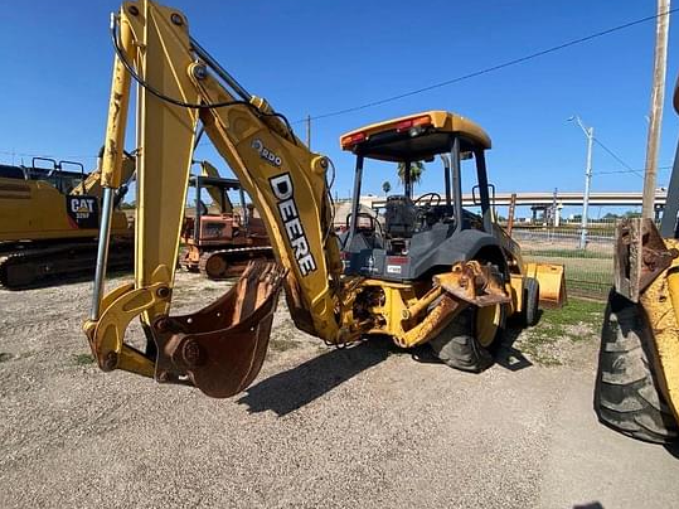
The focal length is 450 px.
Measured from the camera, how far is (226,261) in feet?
35.9

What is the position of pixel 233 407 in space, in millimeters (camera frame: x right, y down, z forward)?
(-853, 1233, 3643)

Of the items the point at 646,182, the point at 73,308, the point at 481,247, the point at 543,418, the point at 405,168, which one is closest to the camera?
the point at 543,418

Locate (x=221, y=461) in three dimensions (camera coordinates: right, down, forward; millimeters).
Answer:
(-759, 1328, 2902)

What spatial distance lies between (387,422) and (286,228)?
5.55ft

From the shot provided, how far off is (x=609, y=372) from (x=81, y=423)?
374 centimetres

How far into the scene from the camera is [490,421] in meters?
3.50

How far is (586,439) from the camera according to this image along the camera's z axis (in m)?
3.24

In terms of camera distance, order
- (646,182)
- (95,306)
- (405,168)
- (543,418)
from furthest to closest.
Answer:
(646,182)
(405,168)
(543,418)
(95,306)

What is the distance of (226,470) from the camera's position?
2.81 m

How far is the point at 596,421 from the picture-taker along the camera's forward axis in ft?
11.5

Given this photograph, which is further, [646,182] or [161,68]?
[646,182]

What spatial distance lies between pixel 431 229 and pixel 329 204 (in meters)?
1.23

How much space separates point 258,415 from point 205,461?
2.21 feet

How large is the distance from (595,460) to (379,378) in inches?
73.9

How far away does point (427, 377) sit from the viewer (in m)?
4.35

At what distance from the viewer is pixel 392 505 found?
2532 millimetres

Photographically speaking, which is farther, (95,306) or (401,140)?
(401,140)

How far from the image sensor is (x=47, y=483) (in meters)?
2.67

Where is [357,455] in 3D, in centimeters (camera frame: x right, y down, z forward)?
(12, 134, 301)

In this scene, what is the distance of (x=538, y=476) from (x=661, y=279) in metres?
1.40

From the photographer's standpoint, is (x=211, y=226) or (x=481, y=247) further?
(x=211, y=226)

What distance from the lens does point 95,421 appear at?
342 centimetres
